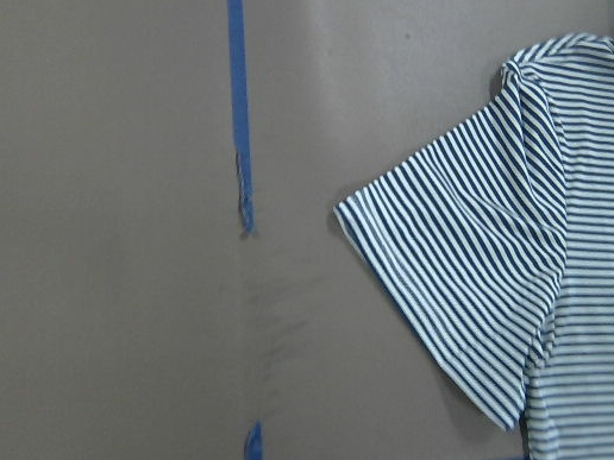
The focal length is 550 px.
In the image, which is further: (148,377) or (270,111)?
(270,111)

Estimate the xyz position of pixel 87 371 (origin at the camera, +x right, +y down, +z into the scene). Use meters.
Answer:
(-0.118, 0.076, 0.303)

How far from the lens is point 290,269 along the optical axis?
33.6 cm

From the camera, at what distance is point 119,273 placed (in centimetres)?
31.6

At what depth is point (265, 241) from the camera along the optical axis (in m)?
0.337

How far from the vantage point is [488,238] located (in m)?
0.362

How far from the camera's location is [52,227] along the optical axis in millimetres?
314

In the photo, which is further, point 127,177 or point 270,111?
point 270,111

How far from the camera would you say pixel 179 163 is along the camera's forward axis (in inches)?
13.22

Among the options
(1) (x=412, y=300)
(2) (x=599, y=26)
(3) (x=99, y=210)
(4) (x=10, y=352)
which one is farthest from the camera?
(2) (x=599, y=26)

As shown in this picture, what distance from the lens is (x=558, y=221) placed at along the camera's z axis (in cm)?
37.6

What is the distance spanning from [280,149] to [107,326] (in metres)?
0.146

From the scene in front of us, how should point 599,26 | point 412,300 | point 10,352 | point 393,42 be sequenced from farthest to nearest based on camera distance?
point 599,26
point 393,42
point 412,300
point 10,352

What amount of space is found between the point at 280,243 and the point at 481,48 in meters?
0.210

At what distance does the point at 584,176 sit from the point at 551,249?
6.4 cm

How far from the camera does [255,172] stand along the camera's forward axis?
34.4 centimetres

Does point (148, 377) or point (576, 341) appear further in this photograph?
point (576, 341)

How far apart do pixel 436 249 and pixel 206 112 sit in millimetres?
170

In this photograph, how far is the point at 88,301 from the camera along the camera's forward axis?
310mm

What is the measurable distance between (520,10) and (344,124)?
0.176 metres

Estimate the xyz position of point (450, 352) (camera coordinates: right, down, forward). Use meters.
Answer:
(0.089, 0.076, 0.342)

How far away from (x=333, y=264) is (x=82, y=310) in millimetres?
146

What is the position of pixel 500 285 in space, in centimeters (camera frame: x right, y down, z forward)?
(12.7, 3.7, 36.1)
